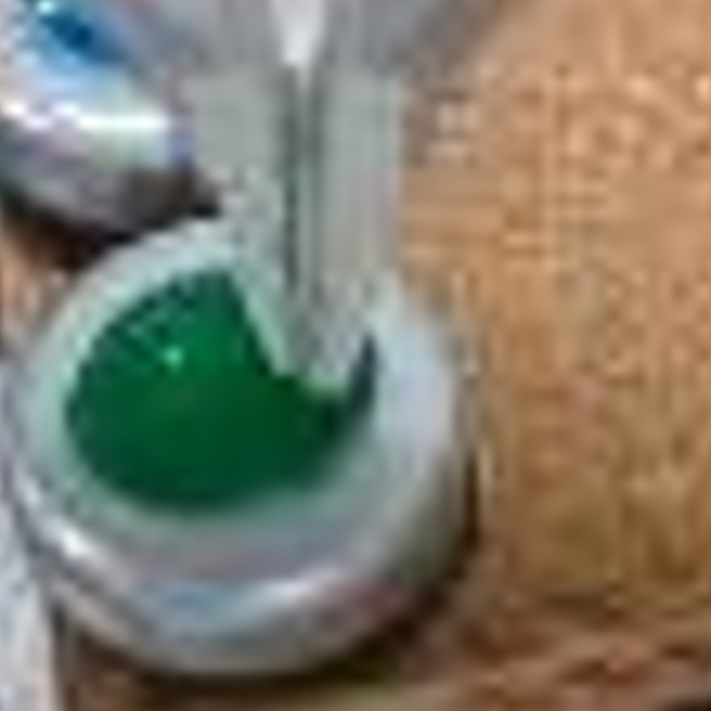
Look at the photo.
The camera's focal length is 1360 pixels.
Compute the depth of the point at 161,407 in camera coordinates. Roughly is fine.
Looks like 18 cm.
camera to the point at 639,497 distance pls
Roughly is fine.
It's about 22 cm away.
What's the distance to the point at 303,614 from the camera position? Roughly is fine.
About 18 cm.
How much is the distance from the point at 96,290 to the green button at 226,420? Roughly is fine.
approx 3 cm
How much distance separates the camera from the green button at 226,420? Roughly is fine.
Looks like 18 cm.
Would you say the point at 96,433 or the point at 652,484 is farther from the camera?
It would be the point at 652,484.
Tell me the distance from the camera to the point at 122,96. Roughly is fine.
It's roughly 22 cm from the lens.
